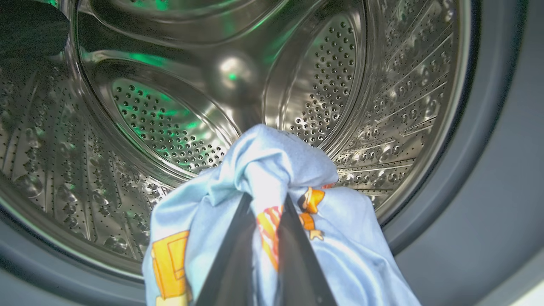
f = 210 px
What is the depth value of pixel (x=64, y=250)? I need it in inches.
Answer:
It's about 7 in away.
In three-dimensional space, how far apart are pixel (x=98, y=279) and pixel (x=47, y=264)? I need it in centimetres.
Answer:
Around 4 cm.
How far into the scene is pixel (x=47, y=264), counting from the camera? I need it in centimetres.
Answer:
Looks like 14 cm.
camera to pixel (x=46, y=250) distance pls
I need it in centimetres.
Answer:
It's about 15 cm away.
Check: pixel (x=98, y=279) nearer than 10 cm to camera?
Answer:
no
